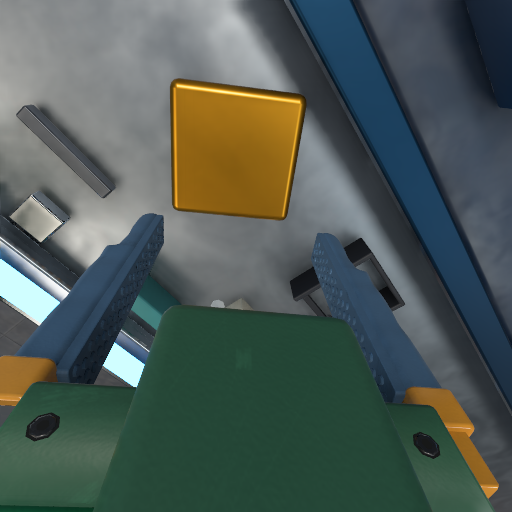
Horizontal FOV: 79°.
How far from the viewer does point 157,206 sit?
0.30m

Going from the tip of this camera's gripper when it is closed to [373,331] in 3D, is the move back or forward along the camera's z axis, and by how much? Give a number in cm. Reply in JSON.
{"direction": "back", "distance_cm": 6.7}

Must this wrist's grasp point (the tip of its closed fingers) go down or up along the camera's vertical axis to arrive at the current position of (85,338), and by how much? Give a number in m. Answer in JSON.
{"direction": "down", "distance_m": 0.032}

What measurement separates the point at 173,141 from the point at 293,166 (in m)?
0.09

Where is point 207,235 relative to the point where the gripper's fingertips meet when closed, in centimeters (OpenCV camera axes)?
(-4.1, -1.1, 15.0)

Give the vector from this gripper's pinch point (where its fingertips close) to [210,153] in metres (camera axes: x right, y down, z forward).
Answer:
(-0.023, -0.061, 0.048)

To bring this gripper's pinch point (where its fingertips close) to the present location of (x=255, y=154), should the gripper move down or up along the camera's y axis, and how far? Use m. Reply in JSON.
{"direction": "up", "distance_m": 0.061}

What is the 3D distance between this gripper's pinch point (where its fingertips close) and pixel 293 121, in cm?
9.5

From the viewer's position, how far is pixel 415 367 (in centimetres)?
8.9

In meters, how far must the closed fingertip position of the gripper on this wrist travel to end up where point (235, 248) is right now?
0.16

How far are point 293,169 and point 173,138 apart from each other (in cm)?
8.6

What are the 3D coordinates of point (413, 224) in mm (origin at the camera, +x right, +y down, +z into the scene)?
(126, -25, 249)

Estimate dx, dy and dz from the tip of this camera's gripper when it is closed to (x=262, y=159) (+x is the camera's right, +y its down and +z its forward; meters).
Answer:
(0.013, -0.058, 0.051)

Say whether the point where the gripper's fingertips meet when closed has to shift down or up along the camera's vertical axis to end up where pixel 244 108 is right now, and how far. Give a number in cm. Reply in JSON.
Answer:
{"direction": "up", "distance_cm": 8.6}

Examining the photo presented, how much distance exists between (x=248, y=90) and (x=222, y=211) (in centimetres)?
8.4

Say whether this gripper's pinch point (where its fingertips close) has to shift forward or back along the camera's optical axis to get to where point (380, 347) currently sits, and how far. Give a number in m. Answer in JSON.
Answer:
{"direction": "back", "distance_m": 0.073}

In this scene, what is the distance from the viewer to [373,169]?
0.950ft

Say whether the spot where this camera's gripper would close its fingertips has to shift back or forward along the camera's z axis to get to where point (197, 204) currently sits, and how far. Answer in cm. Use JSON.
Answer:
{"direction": "forward", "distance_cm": 6.5}

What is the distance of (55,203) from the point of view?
297 mm

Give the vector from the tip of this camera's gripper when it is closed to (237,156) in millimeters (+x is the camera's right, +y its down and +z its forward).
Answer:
(-5, -60, 49)
